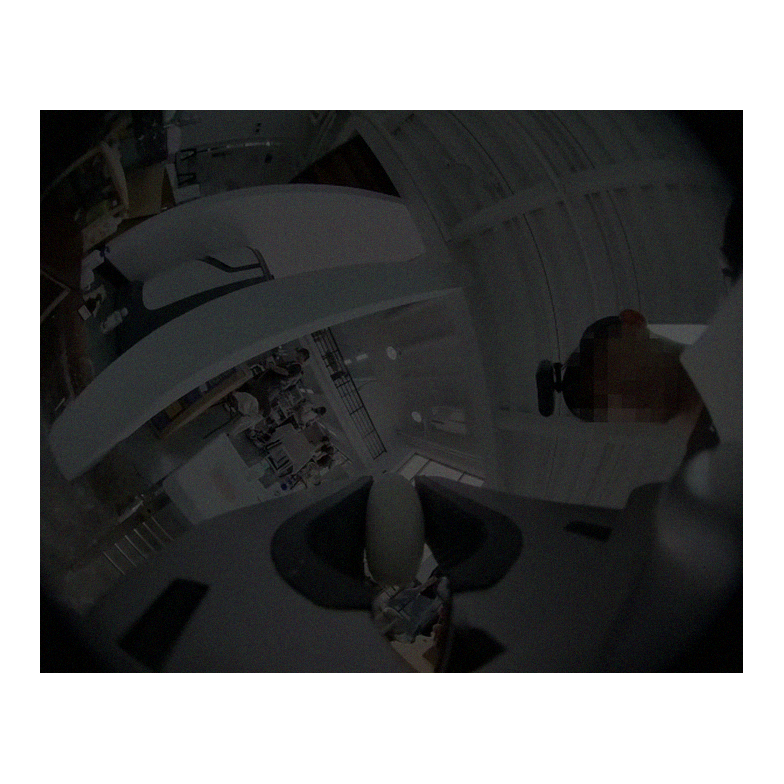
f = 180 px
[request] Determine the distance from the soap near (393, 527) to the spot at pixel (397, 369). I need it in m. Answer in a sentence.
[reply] Going straight from the soap near (393, 527) to the spot at pixel (397, 369) covers 7.65 m.
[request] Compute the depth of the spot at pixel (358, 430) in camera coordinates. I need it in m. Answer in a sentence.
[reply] The range from the camera to the spot at pixel (358, 430) is 6.87 m.
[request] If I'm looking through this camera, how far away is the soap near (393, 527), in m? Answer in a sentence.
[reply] Along the camera's viewing axis, the soap near (393, 527) is 0.08 m out.
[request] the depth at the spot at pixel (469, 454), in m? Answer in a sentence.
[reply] From the viewpoint of this photo, the spot at pixel (469, 454) is 5.51 m away.
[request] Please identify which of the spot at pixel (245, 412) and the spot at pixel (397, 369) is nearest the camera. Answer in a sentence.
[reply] Of the two, the spot at pixel (245, 412) and the spot at pixel (397, 369), the one nearest the camera is the spot at pixel (245, 412).
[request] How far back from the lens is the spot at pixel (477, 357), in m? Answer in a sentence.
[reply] The range from the camera to the spot at pixel (477, 357) is 1.56 m.
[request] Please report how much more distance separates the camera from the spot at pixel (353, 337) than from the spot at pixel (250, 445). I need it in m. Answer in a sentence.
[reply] The distance from the camera to the spot at pixel (353, 337) minus the distance to the spot at pixel (250, 445) comes out to 4.38 m.
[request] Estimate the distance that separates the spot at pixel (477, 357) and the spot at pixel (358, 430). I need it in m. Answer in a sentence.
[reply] The spot at pixel (477, 357) and the spot at pixel (358, 430) sit about 6.02 m from each other.
